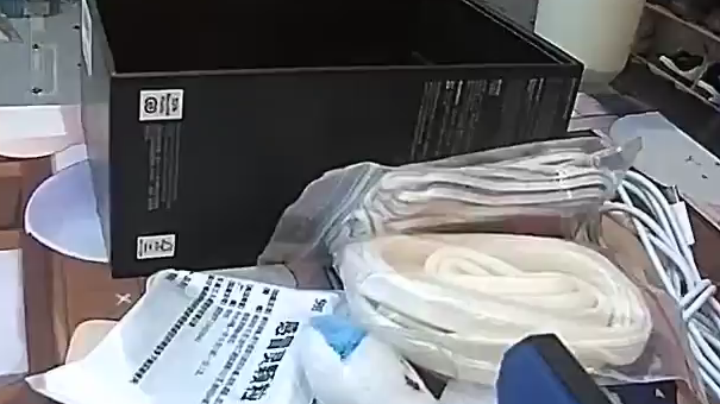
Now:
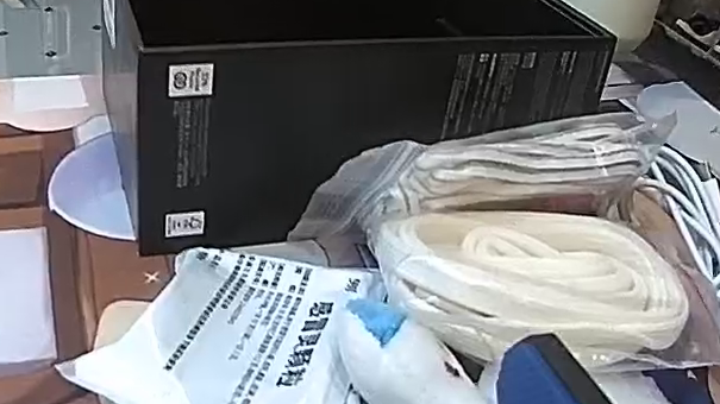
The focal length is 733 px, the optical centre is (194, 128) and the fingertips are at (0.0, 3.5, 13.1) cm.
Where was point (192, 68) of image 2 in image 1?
[162, 93]
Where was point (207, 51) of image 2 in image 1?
[177, 77]
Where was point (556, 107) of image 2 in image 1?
[523, 134]
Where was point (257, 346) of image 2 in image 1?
[223, 362]
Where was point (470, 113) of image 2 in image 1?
[438, 139]
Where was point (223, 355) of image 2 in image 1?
[190, 370]
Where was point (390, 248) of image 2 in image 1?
[353, 268]
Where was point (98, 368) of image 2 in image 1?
[67, 382]
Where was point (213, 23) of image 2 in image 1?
[185, 51]
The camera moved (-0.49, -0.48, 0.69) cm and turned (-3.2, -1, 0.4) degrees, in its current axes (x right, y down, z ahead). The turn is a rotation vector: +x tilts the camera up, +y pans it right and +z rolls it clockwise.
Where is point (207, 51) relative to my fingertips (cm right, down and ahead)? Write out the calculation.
Same point in image 1: (177, 77)
Lens distortion: small
With the camera's turn undone = (177, 77) rotated by (3.2, 1, -0.4) degrees = (189, 36)
Shift in x = 189 - 207 = -18 px
Pixels from centre = 189 - 194 = -5 px
Depth = (focal length * move right - pixels from centre * move ahead) / shift = (733 * (-0.49) - (-5) * 0.69) / (-18) = (-359.17 - (-3.45)) / (-18) = -355.72 / (-18) = 19.8 cm
Right of the camera = (x - centre x) * depth / focal length = (207 - 194) * 19.8 / 733 = 0.4 cm
Down from the camera = (y - centre y) * depth / focal length = (51 - 128) * 19.8 / 733 = -2.1 cm
From the fingertips = (right, down, depth) - fingertips = (0.4, -2.1, 19.8) - (0.0, 3.5, 13.1) = (0.4, -5.6, 6.7) cm
Between the fingers? no
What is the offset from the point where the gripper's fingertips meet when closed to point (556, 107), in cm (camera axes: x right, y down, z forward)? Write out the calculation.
Same point in image 1: (523, 134)
Lens distortion: too large to triangulate
Estimated depth ~ 24.6 cm
Right of the camera ~ 13.3 cm
Down from the camera ~ -0.8 cm
From the fingertips = (right, down, depth) - fingertips = (13.3, -0.8, 24.6) - (0.0, 3.5, 13.1) = (13.3, -4.3, 11.5) cm
Between the fingers? no
